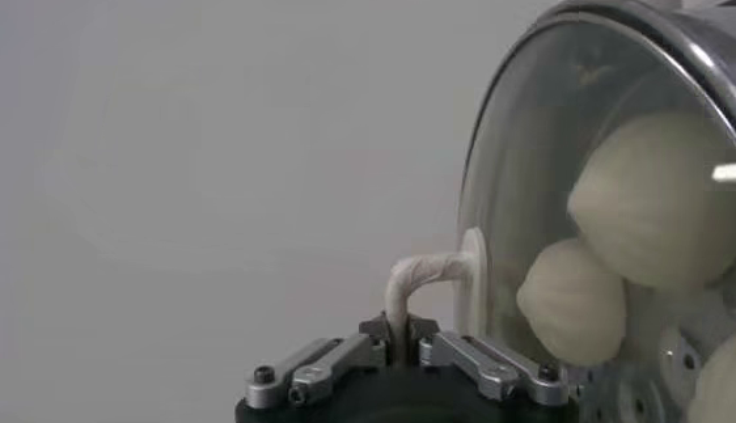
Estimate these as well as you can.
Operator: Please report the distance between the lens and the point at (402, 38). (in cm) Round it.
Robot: roughly 47 cm
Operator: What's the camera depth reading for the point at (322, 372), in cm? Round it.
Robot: roughly 16 cm
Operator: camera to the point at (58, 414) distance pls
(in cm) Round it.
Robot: roughly 46 cm
